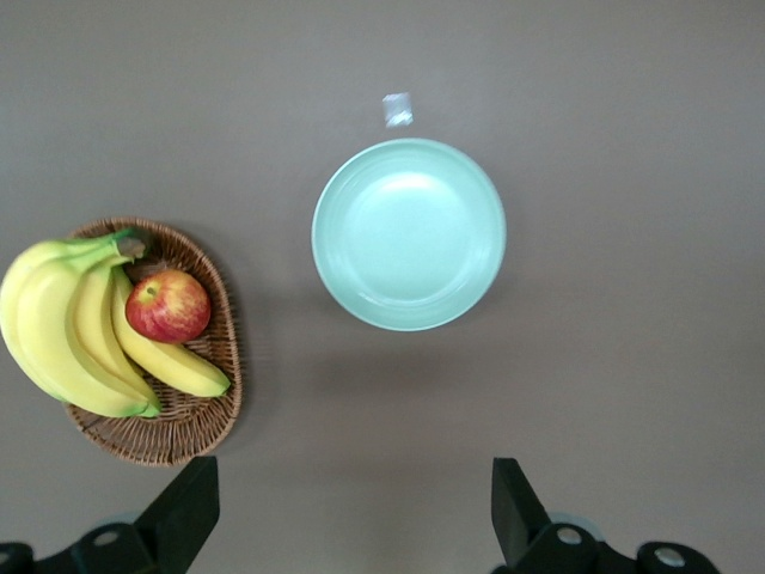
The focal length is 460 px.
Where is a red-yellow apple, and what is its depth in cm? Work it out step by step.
Position in the image: (169, 310)
Edge pixels: (126, 306), (210, 306)
Size in the image = 210 - 126 = 84 px
Real size ≈ 7.9 cm
Distance = focal length * real size / size in the image = 460 * 7.9 / 84 = 43.3 cm
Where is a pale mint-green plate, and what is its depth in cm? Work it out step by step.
Position in the image: (408, 238)
Edge pixels: (312, 234), (505, 234)
Size in the image = 505 - 312 = 193 px
Real size ≈ 19.7 cm
Distance = focal length * real size / size in the image = 460 * 19.7 / 193 = 47.0 cm
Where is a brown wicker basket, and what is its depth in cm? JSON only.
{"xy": [193, 425], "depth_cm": 52.8}
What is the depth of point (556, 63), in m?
0.462
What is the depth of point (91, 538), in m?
0.102
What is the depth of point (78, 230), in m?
0.465
